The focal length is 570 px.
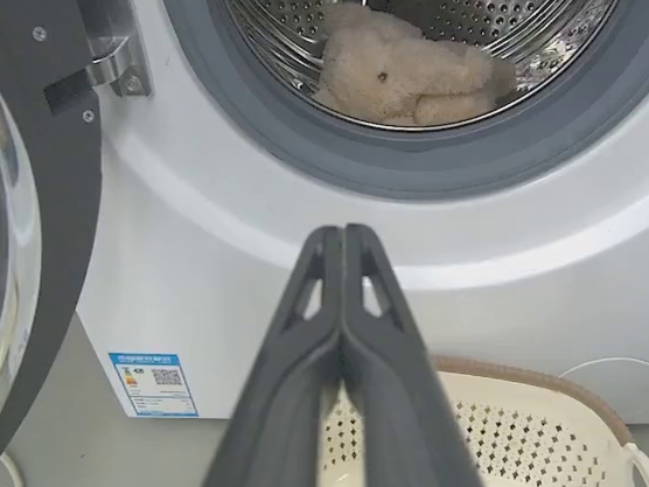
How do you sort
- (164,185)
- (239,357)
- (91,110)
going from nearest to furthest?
(91,110)
(164,185)
(239,357)

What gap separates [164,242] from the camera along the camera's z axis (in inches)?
18.10

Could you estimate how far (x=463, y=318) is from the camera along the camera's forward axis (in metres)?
0.49

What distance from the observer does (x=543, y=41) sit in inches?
25.44

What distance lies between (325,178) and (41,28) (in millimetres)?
208

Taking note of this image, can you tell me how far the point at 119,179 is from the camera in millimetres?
423

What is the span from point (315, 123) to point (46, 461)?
481mm

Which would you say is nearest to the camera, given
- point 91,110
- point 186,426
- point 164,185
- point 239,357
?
point 91,110

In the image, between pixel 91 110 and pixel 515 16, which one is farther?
pixel 515 16

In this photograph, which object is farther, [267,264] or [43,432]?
[43,432]

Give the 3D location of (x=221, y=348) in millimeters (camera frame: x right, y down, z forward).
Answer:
(-96, 98, 545)

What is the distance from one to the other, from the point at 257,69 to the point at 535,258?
26.3 cm

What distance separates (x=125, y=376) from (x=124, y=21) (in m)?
0.36

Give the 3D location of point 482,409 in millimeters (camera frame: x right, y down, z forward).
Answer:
(147, 155, 532)

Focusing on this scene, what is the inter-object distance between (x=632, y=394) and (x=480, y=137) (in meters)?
0.31

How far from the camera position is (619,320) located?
1.569 feet

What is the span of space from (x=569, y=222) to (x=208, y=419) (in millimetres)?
448

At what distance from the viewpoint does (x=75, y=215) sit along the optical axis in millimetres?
361

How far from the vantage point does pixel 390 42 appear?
0.53m

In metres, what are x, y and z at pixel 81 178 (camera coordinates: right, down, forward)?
(-0.149, -0.040, 0.357)

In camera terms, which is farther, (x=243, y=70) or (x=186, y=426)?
(x=186, y=426)

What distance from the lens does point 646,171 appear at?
15.74 inches

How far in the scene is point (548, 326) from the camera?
489 millimetres
